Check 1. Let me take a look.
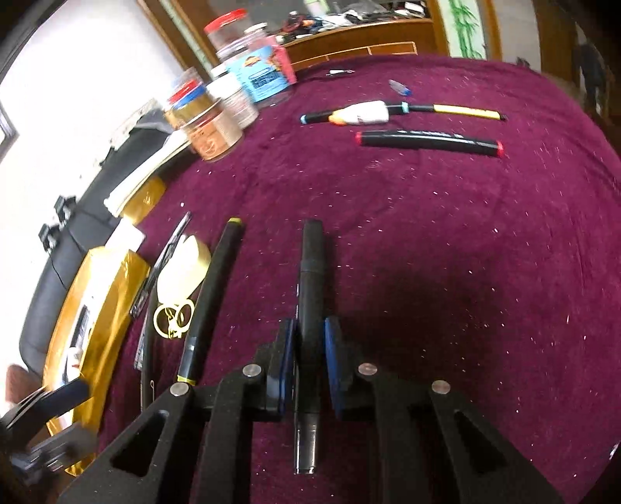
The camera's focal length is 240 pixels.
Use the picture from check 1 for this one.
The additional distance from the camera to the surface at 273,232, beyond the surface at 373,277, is 2.1 inches.
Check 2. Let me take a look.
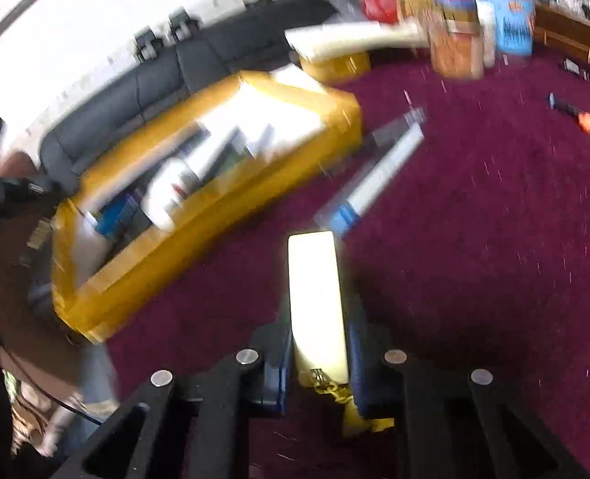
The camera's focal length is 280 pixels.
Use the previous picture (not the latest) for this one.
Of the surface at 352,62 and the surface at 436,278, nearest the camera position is the surface at 436,278.
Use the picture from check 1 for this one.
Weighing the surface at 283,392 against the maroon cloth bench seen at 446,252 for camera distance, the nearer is the surface at 283,392.
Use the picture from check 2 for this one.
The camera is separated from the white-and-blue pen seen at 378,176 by 8.7 inches.
